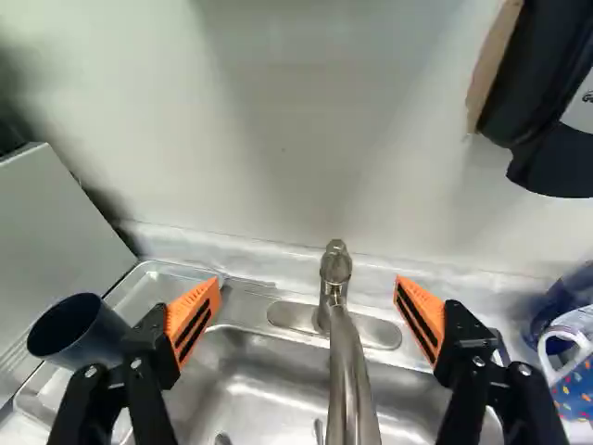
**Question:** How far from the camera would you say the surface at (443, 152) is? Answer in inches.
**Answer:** About 11.5 in.

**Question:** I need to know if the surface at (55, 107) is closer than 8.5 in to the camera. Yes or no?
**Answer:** no

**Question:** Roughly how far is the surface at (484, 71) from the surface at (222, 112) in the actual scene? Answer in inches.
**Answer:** 12.8 in or so.

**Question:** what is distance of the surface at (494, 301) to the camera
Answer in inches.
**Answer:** Close to 16.0 in.

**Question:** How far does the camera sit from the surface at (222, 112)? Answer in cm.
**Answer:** The surface at (222, 112) sits about 32.2 cm away.

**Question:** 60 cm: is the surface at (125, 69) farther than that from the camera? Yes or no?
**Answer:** no

